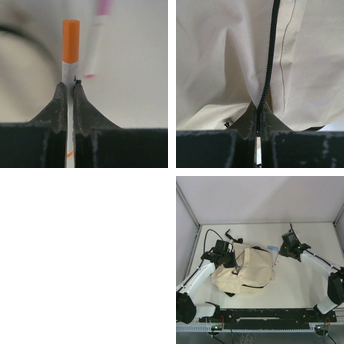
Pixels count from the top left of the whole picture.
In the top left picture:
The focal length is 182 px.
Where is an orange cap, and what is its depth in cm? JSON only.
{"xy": [71, 46], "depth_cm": 12.1}
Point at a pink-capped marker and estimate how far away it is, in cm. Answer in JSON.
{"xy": [98, 29], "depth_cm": 25.8}
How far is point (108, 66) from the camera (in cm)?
26.3
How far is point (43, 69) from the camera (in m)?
0.25
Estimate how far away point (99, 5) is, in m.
0.25
